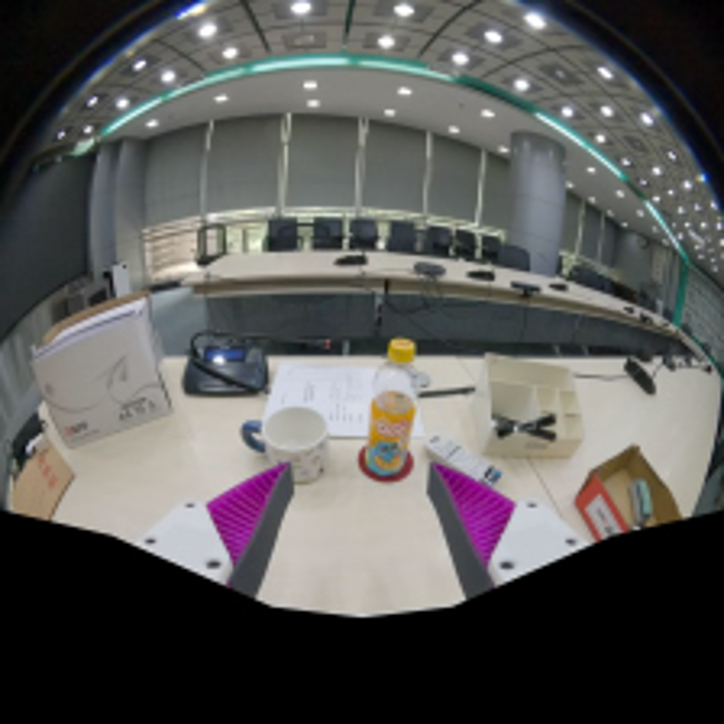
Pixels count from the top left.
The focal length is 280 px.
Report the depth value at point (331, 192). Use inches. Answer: 169.4 inches
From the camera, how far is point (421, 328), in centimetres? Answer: 202.7 centimetres
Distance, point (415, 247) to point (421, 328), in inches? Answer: 127.6 inches
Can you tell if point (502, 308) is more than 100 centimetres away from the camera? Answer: yes
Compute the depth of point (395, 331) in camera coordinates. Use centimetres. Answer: 204.5 centimetres
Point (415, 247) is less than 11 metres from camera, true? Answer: yes
